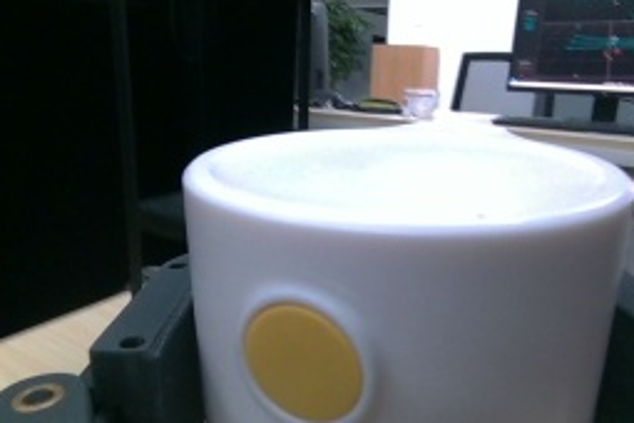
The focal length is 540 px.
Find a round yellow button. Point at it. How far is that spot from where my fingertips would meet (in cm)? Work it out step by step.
Where the fingertips would meet: pixel (379, 283), depth ≈ 11.2 cm
Round yellow button: pixel (304, 357), depth ≈ 6.0 cm
Forward = object depth - fingertip depth = 6.0 - 11.2 = -5.2 cm
Right of the fingertips ≈ -1.2 cm
Down from the fingertips ≈ 0.5 cm
Distance = √(forward² + right² + down²) = √((-5.2)² + (-1.2)² + 0.5²) = 5.4 cm
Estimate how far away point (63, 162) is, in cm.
137.3
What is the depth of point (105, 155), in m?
1.476
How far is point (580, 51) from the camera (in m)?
1.634
